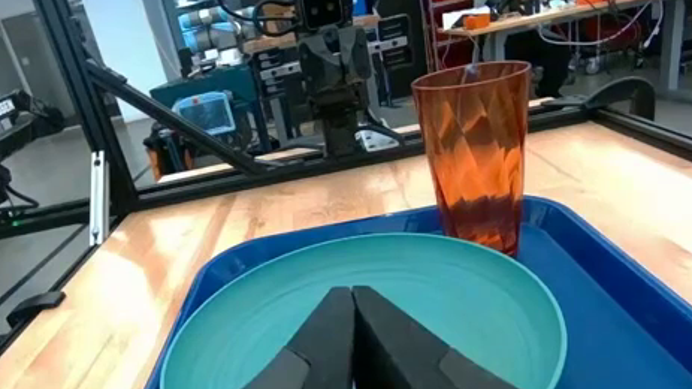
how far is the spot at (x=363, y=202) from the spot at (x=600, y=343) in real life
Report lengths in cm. My estimate is 33.7 centimeters.
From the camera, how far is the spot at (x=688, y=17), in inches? About 143.7 inches from the camera.
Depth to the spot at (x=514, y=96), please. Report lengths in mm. I'd say 376 millimeters.
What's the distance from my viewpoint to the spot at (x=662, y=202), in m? Its depth is about 0.478 meters.
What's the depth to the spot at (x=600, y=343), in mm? Maybe 319 millimeters.
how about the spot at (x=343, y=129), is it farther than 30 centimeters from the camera Yep
